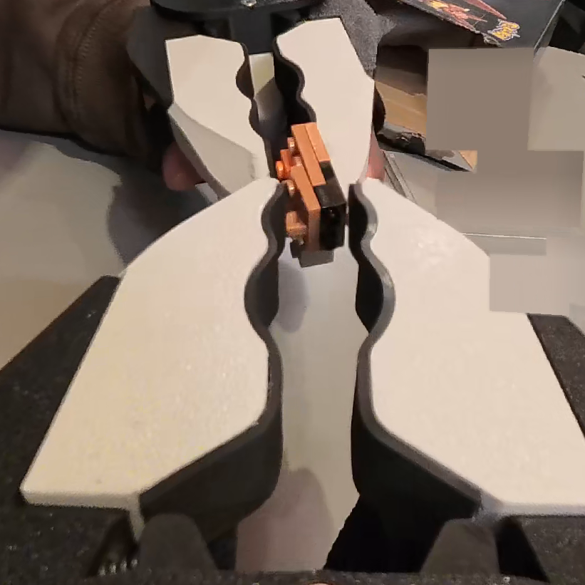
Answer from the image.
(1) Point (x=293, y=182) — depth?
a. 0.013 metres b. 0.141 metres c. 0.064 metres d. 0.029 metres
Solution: b
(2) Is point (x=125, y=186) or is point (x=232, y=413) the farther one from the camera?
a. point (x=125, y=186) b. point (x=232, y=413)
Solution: a
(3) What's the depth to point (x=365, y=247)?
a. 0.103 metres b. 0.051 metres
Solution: a
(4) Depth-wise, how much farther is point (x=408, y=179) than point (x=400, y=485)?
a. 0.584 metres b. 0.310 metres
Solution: b
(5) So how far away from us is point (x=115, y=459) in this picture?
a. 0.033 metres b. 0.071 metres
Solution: b
